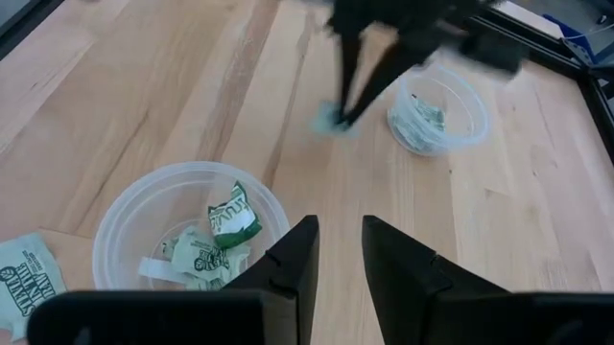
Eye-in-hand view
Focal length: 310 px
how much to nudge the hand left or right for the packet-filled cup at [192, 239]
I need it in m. 0.088 m to the left.
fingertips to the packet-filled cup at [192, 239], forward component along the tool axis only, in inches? 3.2 in.
